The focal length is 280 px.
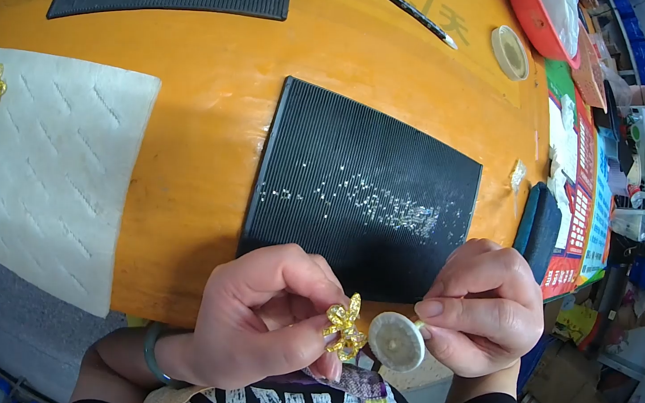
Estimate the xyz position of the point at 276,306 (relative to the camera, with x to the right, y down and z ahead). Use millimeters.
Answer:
(-25, 60, 147)

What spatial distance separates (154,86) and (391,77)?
172 mm

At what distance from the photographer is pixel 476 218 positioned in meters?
0.249

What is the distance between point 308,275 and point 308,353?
1.40 inches

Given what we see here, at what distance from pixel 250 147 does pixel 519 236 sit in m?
0.321

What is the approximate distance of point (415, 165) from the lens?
0.207 m

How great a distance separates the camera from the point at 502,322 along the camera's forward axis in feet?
0.316

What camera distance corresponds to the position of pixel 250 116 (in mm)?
164

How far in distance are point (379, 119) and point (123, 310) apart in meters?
0.235

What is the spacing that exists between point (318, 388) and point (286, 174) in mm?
171

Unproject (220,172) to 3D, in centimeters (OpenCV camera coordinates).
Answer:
(-6.4, -1.8, 16.2)

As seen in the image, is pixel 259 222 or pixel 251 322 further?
pixel 259 222

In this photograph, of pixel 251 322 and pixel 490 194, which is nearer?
pixel 251 322

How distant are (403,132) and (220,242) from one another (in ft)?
0.512

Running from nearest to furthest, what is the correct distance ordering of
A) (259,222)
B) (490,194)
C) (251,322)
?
(251,322) < (259,222) < (490,194)

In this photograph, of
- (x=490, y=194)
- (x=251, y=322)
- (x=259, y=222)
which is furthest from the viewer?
(x=490, y=194)

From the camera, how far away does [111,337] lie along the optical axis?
0.200 meters

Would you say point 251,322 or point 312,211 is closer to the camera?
point 251,322

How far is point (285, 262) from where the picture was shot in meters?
0.120

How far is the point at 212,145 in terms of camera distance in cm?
15.8

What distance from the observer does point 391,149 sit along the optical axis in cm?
19.9

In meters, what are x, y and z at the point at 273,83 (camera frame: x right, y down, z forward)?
(-0.031, -0.078, 0.167)

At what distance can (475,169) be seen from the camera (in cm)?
23.1
